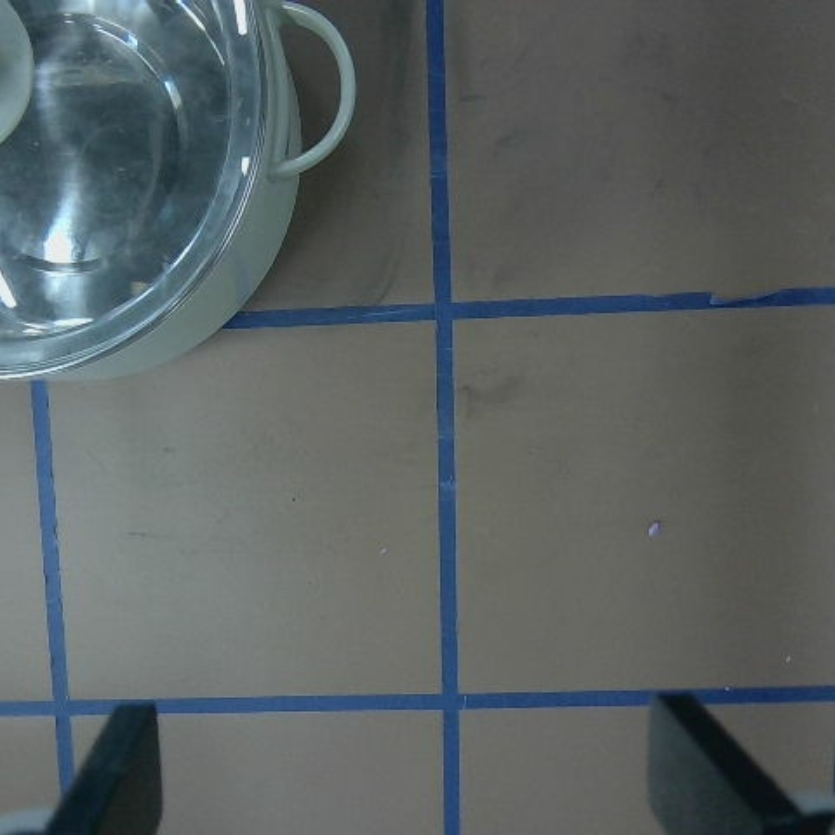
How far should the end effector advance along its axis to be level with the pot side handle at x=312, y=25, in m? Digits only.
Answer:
0.195
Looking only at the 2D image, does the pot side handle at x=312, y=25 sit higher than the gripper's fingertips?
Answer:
yes
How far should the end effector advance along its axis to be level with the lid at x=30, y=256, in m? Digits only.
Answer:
0.219
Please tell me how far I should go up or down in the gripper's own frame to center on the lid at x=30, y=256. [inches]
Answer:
up: 4.4
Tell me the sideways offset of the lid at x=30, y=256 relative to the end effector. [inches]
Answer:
left: 6.0
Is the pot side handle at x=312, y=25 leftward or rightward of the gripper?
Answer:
left
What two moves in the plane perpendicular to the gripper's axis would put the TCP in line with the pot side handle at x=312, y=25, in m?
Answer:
left: 0.023 / up: 0.205
